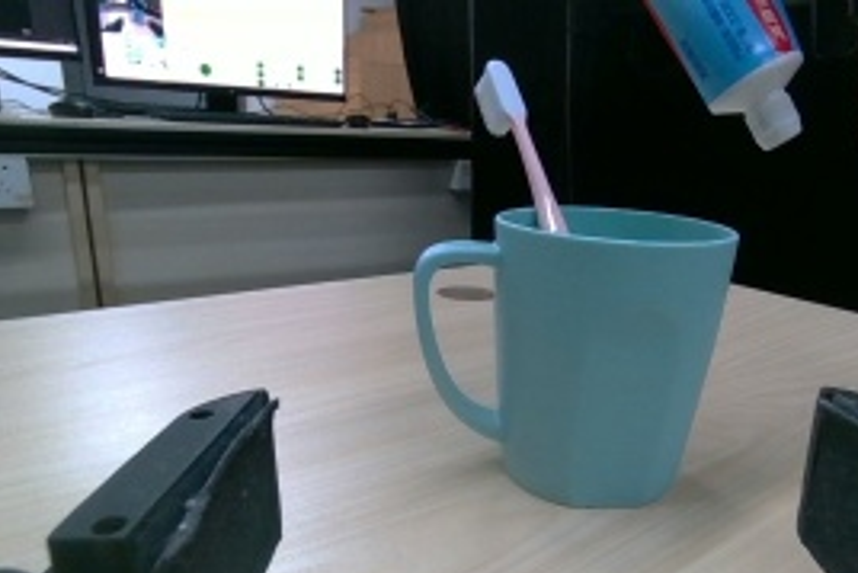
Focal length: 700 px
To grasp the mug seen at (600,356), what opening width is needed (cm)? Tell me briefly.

Maybe 10.7 cm.

